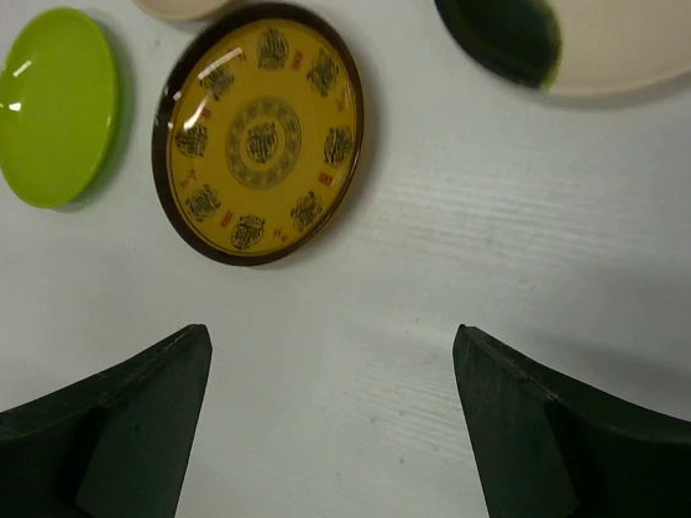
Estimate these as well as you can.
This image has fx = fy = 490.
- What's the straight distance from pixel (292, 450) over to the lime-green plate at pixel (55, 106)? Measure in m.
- 0.321 m
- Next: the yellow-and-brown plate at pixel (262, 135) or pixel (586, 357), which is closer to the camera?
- pixel (586, 357)
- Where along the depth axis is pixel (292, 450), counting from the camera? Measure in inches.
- 11.0 in
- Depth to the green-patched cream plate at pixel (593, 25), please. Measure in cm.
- 21.3 cm
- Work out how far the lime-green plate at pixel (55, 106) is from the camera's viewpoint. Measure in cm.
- 37.7 cm
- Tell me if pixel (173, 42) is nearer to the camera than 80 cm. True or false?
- true
